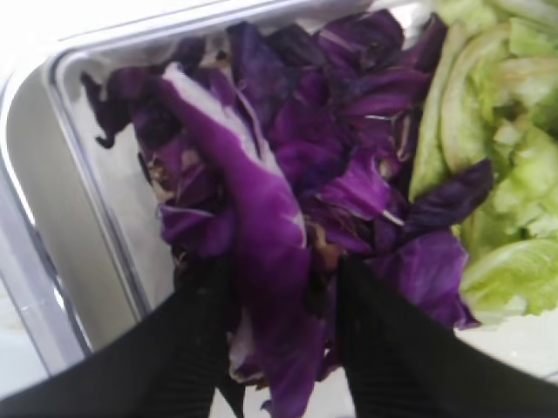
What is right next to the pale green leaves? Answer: Shredded purple cabbage
Say whether pixel (334, 102) is located less than 20 cm from the camera that shot this. Answer: yes
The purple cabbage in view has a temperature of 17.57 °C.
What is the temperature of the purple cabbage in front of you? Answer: The purple cabbage is at 17.57 °C.
What is the direct line distance between pixel (5, 360) and pixel (288, 35)? Answer: 14.9 cm
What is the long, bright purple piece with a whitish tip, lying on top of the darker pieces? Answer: It is a strip of purple cabbage.
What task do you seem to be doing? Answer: Picking up chopped vegetables
Out of the purple cabbage seen at (261, 201) and pixel (202, 369), which is closer in? Answer: pixel (202, 369)
I need to know: is pixel (5, 360) nearer the camera than pixel (356, 275) is? Answer: no
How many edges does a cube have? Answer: A cube has 12 edges.
